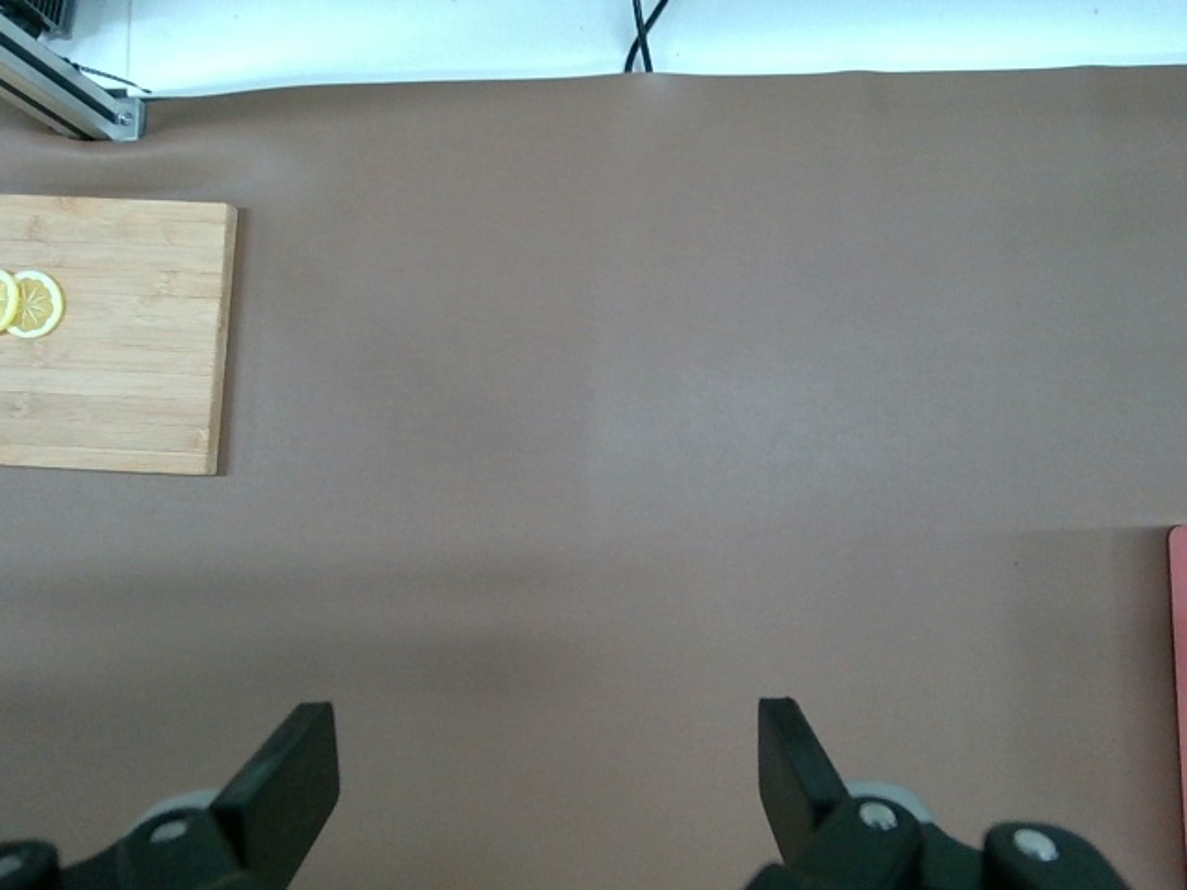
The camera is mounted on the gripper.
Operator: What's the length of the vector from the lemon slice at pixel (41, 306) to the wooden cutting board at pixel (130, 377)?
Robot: 10.0 cm.
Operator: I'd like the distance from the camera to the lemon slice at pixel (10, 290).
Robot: 60.9 cm.
